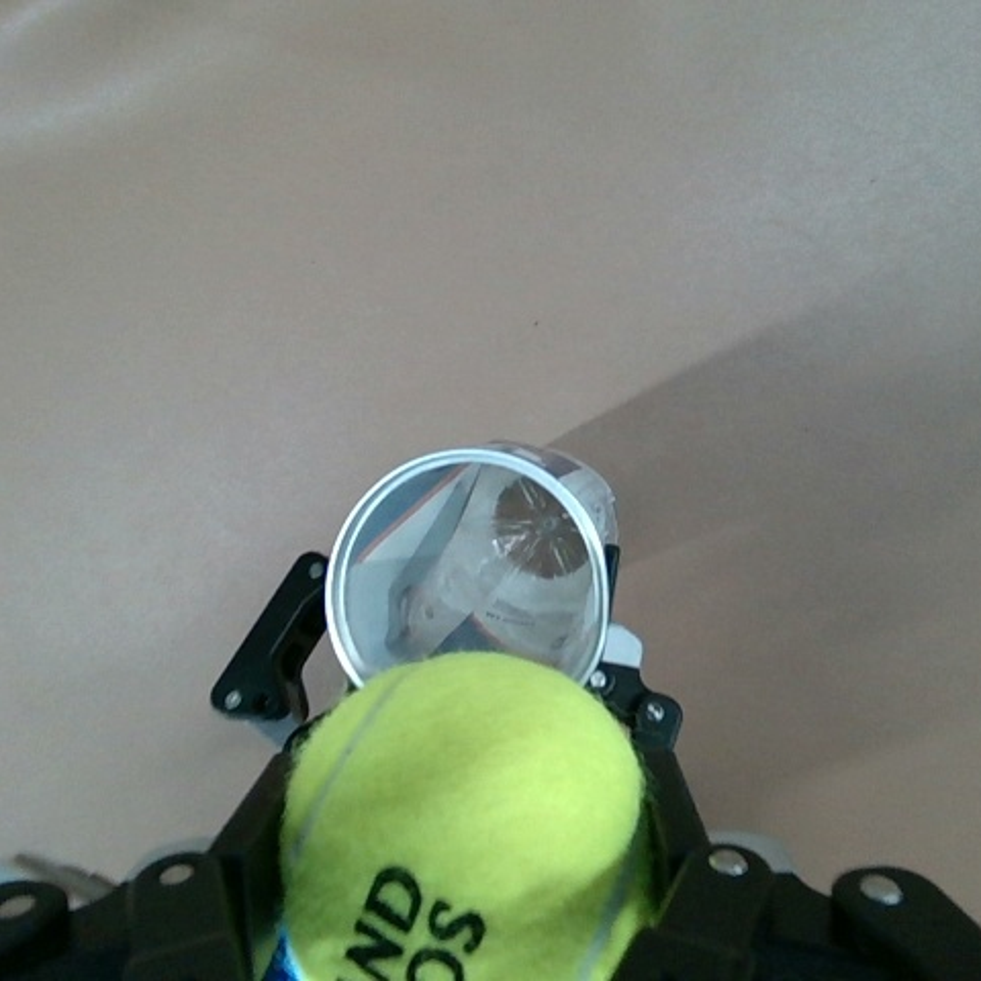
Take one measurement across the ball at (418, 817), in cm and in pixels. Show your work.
Physical span ≈ 5.7 cm
Edge pixels: (283, 817), (644, 817)
Span in the image = 644 - 283 = 361 px
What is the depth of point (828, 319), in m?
0.374
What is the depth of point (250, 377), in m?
0.416
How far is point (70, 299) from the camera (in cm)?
42.1
